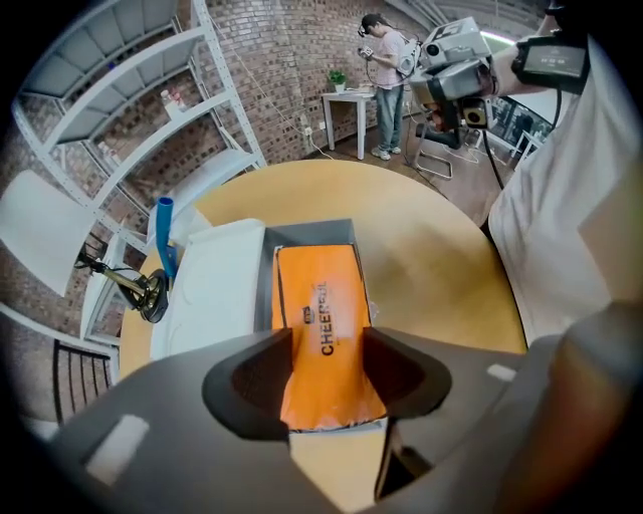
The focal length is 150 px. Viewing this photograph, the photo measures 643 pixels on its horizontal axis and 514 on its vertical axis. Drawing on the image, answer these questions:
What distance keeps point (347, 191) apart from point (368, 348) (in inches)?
12.05

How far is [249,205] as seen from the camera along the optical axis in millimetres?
340

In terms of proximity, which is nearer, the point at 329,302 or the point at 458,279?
the point at 329,302

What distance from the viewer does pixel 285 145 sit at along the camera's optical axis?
4.729 ft

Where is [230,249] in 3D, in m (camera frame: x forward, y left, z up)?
(0.180, 0.123, 0.008)

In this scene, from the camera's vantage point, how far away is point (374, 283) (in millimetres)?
213

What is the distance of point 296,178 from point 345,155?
69.16 inches

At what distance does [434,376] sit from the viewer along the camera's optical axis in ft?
0.117

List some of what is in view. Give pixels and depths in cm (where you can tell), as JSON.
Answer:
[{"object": "person", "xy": [387, 60]}, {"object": "orange pack", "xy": [315, 292], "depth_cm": 10.5}, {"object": "blue tube", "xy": [164, 236]}]

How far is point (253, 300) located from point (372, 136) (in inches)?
107.44

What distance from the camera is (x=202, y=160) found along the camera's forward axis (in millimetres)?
996

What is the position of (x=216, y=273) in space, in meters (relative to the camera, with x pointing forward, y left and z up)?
(0.165, 0.135, -0.023)

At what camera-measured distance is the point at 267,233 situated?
0.205 m

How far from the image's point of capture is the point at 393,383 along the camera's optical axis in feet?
0.185

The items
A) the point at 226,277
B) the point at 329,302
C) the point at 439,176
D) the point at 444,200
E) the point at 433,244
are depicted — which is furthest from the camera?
the point at 439,176

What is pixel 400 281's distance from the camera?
0.208 metres

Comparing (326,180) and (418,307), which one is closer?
(418,307)

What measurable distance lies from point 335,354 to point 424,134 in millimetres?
1837
